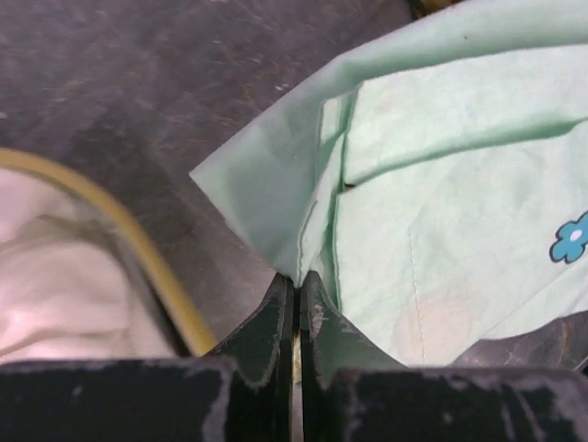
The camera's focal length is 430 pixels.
How distant is the spot at pixel (487, 297) from the spot at pixel (4, 43), in metres? Leave out the unit. 0.309
Tell which is farther away: the green flowered cloth @ (463, 212) or the white garment @ (22, 245). white garment
How far away from the viewer does the spot at pixel (447, 33) sit, in metres? Leave out the unit. 0.137
the camera and the spot at pixel (427, 255) less than 0.08 metres apart? True or false? false
what is distance of the spot at pixel (568, 338) to the camera
Use metres. Leave out the unit. 0.470
depth of the spot at pixel (4, 43)
Use metres. Leave out the unit. 0.269
Now determine: the spot at pixel (233, 128) or the spot at pixel (487, 297), which is farther from the camera? spot at pixel (233, 128)
